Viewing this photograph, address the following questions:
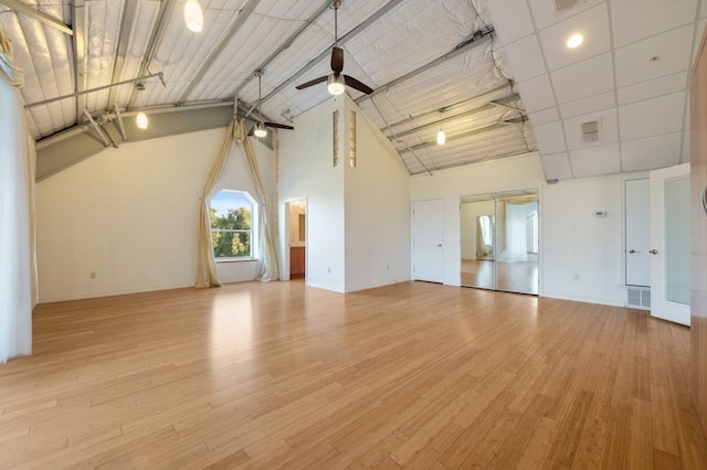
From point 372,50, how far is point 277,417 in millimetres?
4910

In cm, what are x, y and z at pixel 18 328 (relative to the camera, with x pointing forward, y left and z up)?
(265, 313, -87)

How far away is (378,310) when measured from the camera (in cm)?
445

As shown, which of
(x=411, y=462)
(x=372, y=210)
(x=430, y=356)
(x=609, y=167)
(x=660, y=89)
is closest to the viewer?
(x=411, y=462)

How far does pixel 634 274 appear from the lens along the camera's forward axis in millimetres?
4691

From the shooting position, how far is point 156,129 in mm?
5871

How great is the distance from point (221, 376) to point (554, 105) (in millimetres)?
5228

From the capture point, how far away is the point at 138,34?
328cm

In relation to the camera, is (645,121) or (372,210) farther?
(372,210)

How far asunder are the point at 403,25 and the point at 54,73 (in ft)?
14.2

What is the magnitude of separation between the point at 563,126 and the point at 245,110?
260 inches

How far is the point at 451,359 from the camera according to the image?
8.81 feet

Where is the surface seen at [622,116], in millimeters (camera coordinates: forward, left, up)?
(3973, -3755, 1658)

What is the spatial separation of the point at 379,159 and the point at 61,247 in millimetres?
6318

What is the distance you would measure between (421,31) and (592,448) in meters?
4.73

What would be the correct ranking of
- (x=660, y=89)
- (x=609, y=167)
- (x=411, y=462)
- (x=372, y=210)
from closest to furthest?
(x=411, y=462) < (x=660, y=89) < (x=609, y=167) < (x=372, y=210)

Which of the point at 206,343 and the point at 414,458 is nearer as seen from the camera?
the point at 414,458

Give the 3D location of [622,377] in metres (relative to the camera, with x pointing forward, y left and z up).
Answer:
(2.34, -2.22, -1.18)

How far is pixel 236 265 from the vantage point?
7.03 meters

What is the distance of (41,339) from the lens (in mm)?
3154

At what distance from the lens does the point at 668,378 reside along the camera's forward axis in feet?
7.61

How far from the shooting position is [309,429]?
66.4 inches

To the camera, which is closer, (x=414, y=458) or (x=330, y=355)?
(x=414, y=458)
